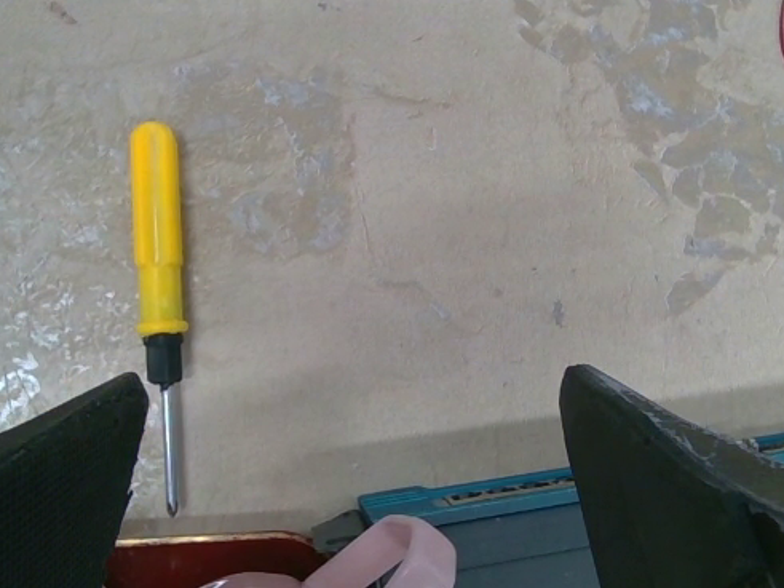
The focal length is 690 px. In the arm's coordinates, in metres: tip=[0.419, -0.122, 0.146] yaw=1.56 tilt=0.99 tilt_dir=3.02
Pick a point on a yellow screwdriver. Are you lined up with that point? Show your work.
Yellow screwdriver: at (155, 171)
Where the gripper would land if it went straight down: (315, 376)
Error right in the image ≈ -0.063 m
Error up in the image ≈ 0.076 m
Image right, in the arm's axes = (cos(yaw), sin(yaw)) = (cos(1.56), sin(1.56)) = (0.011, 1.000)
Image up, in the arm's axes = (-sin(yaw), cos(yaw)) = (-1.000, 0.011)
Move = error right × image right + error up × image up = -0.063 × (0.011, 1.000) + 0.076 × (-1.000, 0.011) = (-0.077, -0.062) m
Target = tip + move = (0.419, -0.122) + (-0.077, -0.062) = (0.342, -0.184) m
Distance to move = √((-0.077)² + (-0.062)²) = 0.099 m
Lined up (within 0.02 m)? 0.099 ≥ 0.02, so no
